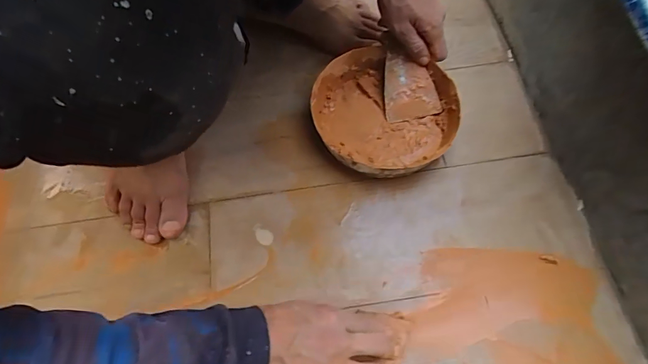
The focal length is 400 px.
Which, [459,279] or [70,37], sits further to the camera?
[459,279]

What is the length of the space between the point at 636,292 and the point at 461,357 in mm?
191

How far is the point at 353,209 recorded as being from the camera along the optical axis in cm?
48.5

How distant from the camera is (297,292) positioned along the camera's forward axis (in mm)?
451

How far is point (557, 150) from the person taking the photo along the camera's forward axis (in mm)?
498

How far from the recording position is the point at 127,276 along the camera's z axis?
0.465 metres

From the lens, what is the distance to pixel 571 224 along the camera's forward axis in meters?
0.460

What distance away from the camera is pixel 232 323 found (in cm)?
33.5

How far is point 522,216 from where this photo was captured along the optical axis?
46.4 centimetres

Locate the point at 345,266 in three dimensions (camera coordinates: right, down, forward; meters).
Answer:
(0.025, 0.098, 0.462)

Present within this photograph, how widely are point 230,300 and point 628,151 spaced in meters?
0.436

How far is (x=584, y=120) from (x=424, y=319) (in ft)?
0.923

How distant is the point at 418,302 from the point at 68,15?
0.411m

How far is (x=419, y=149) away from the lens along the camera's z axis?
0.516m

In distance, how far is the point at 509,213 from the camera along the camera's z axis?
46.4 centimetres

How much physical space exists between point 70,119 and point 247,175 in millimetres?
372

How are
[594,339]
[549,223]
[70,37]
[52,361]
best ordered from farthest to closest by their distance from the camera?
[549,223], [594,339], [52,361], [70,37]

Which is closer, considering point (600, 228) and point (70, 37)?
point (70, 37)

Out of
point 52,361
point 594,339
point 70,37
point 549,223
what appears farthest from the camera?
point 549,223

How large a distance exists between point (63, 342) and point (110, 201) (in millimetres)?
261

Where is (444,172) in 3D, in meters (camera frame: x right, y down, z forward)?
(0.153, -0.012, 0.503)

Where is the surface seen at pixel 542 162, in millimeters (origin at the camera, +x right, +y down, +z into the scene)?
(272, -25, 495)
